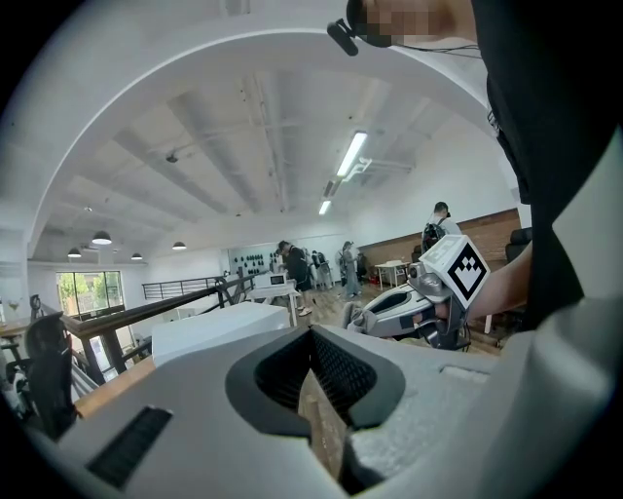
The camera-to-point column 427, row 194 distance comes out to 2.53 metres.
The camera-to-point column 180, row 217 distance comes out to 4.73 metres.
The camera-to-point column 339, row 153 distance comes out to 3.02 metres.
